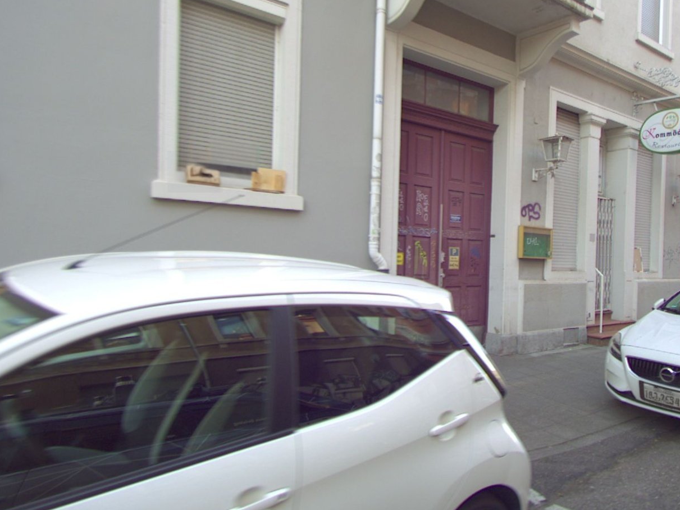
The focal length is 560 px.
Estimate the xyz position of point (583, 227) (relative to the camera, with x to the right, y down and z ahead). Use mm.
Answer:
(4104, -457, 9038)

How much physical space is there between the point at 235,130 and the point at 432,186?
2.83 m

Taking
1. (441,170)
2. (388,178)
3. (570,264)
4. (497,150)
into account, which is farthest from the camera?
(570,264)

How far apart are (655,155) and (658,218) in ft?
3.90

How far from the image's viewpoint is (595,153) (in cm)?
898

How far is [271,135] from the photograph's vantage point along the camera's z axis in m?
5.85

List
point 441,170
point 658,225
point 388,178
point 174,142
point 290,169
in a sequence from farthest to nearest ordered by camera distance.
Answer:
point 658,225
point 441,170
point 388,178
point 290,169
point 174,142

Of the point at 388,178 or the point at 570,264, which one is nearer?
the point at 388,178

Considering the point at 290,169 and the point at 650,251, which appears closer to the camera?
the point at 290,169

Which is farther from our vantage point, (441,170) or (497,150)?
(497,150)

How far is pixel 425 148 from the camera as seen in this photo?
729 cm

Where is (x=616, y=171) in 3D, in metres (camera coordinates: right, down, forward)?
(5.12, -1.50, 9.92)

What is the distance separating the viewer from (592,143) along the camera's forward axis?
8943 millimetres

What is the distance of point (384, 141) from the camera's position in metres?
6.44

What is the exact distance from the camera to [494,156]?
26.0 ft

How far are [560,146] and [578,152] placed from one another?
756 millimetres

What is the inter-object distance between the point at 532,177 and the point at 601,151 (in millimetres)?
2264

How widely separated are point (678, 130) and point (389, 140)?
616 centimetres

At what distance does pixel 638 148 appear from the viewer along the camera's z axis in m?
9.76

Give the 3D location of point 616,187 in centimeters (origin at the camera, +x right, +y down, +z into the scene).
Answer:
(512, -121, 990)

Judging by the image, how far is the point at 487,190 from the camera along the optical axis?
26.1ft

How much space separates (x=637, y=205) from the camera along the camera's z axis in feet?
32.9

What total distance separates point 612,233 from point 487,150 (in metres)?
3.64
